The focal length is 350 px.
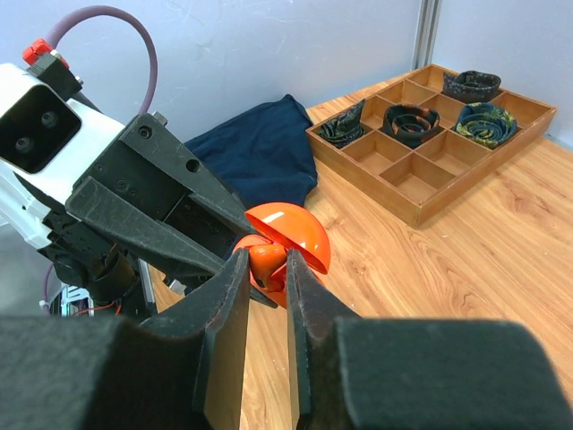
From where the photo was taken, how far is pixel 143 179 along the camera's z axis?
0.21 meters

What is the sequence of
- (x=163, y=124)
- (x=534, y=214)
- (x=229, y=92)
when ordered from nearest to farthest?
(x=163, y=124) → (x=534, y=214) → (x=229, y=92)

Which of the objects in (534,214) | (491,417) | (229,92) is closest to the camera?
(491,417)

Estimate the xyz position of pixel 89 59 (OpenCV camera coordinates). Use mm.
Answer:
(-325, -256, 577)

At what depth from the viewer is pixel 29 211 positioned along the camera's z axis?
34.6 centimetres

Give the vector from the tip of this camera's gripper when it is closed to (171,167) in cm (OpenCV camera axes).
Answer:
(-5.7, -4.5, 4.8)

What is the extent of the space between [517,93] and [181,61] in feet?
2.11

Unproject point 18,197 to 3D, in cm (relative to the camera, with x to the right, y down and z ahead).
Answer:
(-26.2, -1.5, 33.9)

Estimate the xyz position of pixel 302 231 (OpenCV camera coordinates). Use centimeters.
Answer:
(0.8, 0.8, 14.6)

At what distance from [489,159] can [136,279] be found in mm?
558

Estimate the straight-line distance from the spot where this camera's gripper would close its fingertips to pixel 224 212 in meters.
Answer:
0.05

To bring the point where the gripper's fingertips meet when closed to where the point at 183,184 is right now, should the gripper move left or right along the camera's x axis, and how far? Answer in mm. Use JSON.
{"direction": "left", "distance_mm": 50}

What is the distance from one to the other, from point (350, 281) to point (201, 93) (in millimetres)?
473

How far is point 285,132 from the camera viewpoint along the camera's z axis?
2.124 ft

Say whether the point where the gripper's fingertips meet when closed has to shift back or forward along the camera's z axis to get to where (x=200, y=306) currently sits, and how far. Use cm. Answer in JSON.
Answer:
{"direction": "back", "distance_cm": 6.3}

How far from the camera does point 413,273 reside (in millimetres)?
465

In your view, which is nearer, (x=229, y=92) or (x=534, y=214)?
(x=534, y=214)

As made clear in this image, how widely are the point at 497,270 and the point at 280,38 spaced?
557 mm

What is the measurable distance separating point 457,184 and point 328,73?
40.9cm

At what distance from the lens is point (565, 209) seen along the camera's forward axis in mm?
504

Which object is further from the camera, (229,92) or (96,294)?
(229,92)

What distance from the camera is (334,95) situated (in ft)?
2.70

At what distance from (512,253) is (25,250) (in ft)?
2.50

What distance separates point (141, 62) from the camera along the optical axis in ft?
2.00

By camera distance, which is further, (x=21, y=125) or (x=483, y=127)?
(x=483, y=127)

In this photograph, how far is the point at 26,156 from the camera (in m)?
0.18

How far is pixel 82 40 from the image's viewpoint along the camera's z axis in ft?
1.82
